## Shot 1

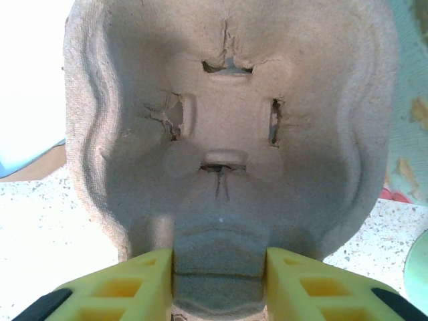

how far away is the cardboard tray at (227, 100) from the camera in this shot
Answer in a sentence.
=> Its depth is about 12.4 centimetres.
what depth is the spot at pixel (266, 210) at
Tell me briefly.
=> Depth: 9.7 centimetres.
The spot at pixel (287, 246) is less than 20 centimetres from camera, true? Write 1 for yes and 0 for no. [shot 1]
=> 1
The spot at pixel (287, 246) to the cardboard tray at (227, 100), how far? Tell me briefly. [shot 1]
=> Roughly 7.0 centimetres in a straight line.
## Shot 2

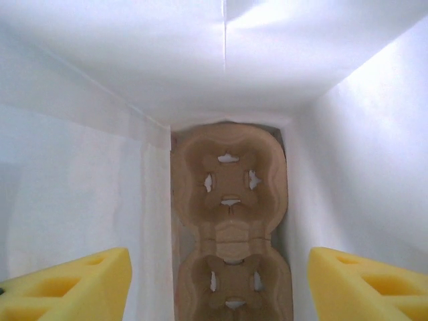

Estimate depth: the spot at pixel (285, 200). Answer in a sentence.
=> The camera is 24.0 centimetres from the spot at pixel (285, 200).
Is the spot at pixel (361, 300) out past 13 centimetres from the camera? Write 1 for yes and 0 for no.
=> 0
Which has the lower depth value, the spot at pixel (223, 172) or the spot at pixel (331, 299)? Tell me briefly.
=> Going with the spot at pixel (331, 299).
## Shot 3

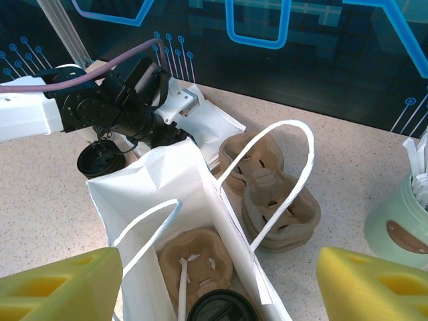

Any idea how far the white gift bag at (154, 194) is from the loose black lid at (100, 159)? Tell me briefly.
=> Around 31.8 centimetres, point to point.
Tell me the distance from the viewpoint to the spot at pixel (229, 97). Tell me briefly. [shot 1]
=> Roughly 12.4 centimetres.
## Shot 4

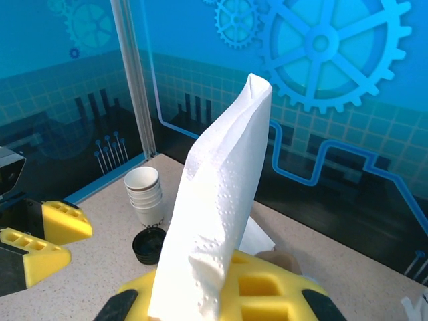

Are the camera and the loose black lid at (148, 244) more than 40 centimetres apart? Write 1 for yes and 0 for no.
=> 1
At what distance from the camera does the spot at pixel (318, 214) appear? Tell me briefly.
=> 71.8 centimetres, roughly.
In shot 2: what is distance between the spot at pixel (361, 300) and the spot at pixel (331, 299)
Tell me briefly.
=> Somewhere around 1.7 centimetres.
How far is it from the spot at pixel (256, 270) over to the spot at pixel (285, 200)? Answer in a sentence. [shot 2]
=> I get 9.1 centimetres.
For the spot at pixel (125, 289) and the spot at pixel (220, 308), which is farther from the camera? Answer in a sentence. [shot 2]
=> The spot at pixel (220, 308) is the farther one.
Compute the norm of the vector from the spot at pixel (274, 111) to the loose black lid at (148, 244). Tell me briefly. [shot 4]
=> Roughly 47.2 centimetres in a straight line.
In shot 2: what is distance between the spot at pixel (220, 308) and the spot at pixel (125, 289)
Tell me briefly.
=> Looks like 22.3 centimetres.
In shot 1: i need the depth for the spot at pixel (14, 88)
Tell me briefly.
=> Around 20.7 centimetres.
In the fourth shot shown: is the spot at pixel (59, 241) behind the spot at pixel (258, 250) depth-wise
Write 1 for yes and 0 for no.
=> 0
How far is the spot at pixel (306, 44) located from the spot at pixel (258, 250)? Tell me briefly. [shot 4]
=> Estimated: 48.3 centimetres.
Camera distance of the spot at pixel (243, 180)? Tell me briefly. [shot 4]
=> Estimated at 8.2 centimetres.
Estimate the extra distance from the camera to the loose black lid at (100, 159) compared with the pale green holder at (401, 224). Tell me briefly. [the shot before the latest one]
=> Roughly 21.2 centimetres farther from the camera.
